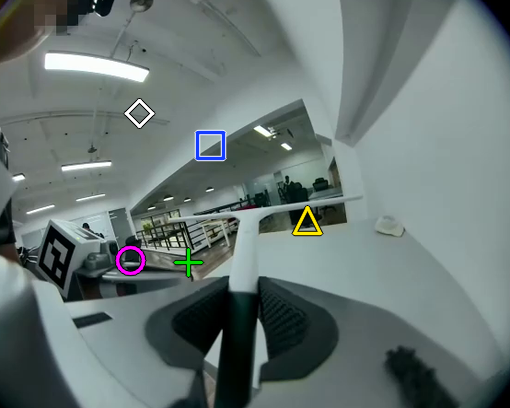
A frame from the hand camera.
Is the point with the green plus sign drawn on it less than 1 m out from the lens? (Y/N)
N
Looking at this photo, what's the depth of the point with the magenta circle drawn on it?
The depth is 1.94 m.
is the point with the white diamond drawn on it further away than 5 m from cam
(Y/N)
N
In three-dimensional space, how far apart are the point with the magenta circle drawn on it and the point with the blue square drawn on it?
Straight line: 2.63 m.
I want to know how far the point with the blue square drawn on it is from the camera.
Maybe 2.28 m.
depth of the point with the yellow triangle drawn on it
Looks like 2.46 m.
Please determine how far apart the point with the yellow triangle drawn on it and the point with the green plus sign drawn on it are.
The distance is about 2.80 m.
